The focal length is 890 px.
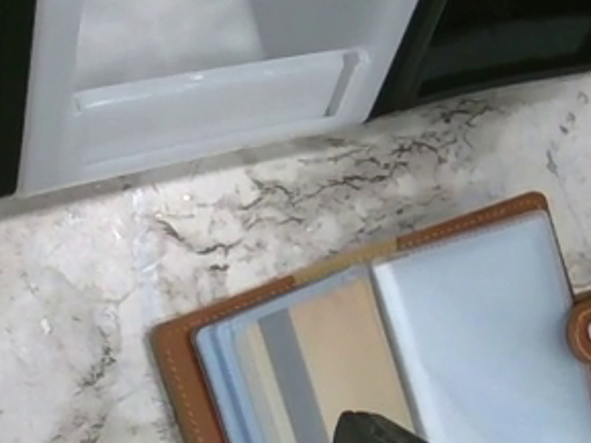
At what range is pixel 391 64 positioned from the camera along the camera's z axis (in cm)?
28.7

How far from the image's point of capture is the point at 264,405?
0.284 m

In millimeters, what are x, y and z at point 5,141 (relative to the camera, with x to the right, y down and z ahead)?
(-72, -20, 214)

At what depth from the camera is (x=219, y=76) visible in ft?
0.826

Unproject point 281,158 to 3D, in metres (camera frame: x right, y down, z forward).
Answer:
(-0.006, -0.021, 0.316)

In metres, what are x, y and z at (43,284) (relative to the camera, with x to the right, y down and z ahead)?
(-0.075, 0.019, 0.258)

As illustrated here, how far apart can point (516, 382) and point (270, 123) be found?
0.423 feet

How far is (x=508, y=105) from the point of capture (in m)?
0.384

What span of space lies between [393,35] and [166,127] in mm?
76

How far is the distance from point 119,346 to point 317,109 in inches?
3.76

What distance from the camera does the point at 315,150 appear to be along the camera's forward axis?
0.325m

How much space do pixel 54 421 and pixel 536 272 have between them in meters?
0.171

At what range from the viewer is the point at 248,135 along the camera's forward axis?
273 millimetres

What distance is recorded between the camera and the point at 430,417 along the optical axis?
0.322 m

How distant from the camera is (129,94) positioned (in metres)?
0.233

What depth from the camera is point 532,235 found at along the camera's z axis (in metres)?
0.321

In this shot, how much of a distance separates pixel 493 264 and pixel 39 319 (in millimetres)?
157
